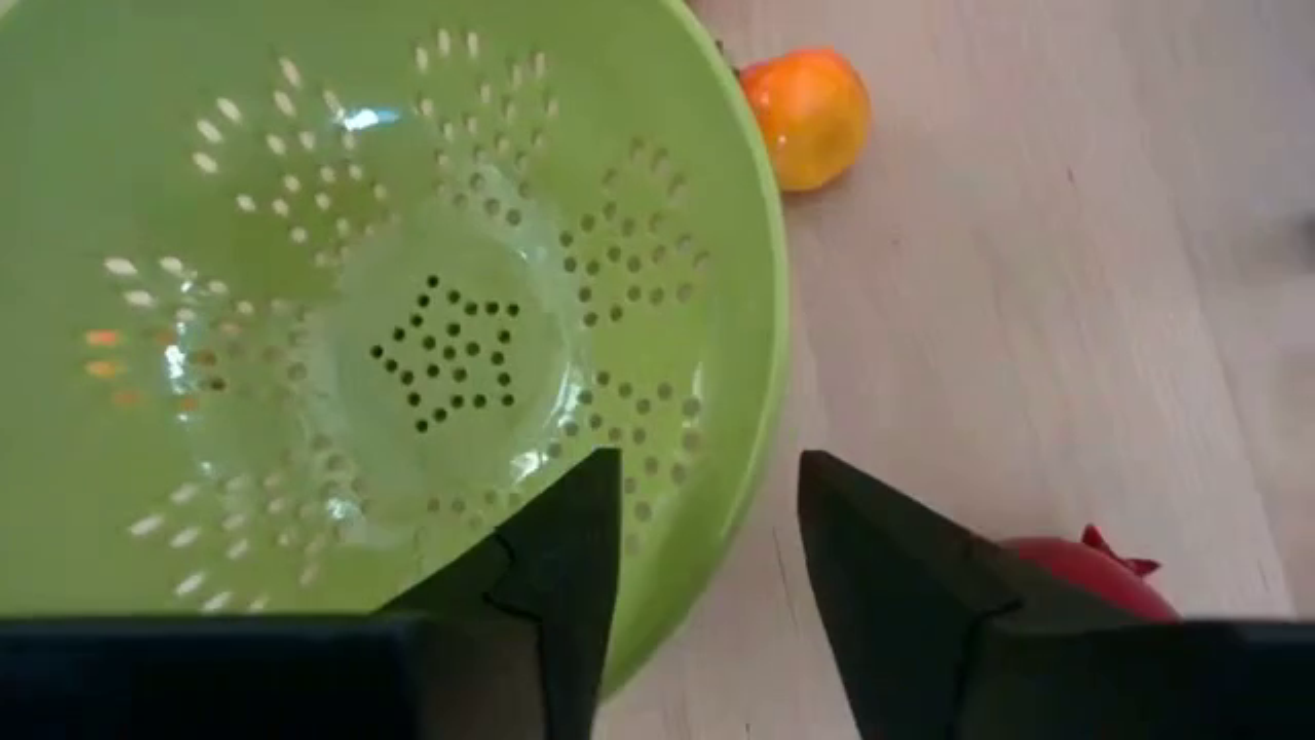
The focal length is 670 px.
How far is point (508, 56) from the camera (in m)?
0.127
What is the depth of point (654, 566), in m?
0.105
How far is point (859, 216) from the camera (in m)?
0.169
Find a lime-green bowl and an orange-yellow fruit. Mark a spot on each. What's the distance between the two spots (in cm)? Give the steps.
Lime-green bowl: pixel (395, 270), depth ≈ 16.1 cm
Orange-yellow fruit: pixel (806, 91), depth ≈ 14.5 cm
Gap across the image ≈ 10.3 cm
Depth gap = 16.1 - 14.5 = 1.6 cm
Straight-line distance = √(gap across the image² + depth gap²) = √(10.3² + 1.6²) = 10.4 cm
